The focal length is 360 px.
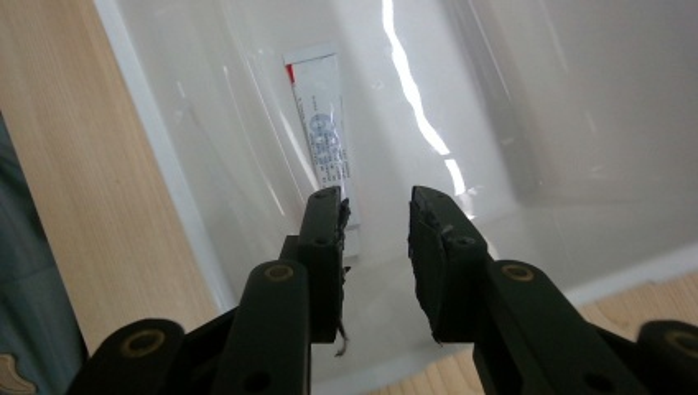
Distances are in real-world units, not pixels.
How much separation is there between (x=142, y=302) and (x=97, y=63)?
6.60 inches

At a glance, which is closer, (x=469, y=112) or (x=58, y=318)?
(x=469, y=112)

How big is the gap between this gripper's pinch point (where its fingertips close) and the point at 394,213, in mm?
120

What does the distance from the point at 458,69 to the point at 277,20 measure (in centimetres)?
12.2

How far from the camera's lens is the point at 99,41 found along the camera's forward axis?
0.801 ft

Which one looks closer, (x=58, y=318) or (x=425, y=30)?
(x=425, y=30)

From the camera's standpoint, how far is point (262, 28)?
234 mm

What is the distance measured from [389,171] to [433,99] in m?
0.054

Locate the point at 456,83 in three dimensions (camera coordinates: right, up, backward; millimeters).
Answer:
(69, 73, -228)

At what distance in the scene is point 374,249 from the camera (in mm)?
227

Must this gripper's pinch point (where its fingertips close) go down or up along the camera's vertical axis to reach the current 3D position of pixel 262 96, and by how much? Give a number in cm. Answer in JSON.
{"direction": "up", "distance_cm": 7.2}

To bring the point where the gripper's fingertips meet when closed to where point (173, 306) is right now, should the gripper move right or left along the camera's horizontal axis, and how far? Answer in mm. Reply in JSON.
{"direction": "left", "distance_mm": 128}

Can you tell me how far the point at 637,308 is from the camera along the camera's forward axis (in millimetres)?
222

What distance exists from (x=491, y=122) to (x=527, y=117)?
0.071 feet

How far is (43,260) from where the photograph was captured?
279 millimetres

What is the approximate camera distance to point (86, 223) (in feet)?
0.813

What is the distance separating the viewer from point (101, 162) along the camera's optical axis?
24.7cm

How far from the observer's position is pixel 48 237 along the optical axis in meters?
0.250

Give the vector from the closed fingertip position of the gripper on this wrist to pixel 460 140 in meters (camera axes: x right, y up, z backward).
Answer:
(0.063, 0.043, -0.117)

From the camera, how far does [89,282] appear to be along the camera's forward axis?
0.248 m

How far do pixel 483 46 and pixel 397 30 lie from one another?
0.182ft

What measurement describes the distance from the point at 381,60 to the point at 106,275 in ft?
0.780

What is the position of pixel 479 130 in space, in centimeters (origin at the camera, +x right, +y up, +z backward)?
(8.4, 4.2, -22.8)

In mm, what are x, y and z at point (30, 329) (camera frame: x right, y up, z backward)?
(-251, -105, -281)

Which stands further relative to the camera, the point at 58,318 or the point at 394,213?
the point at 58,318
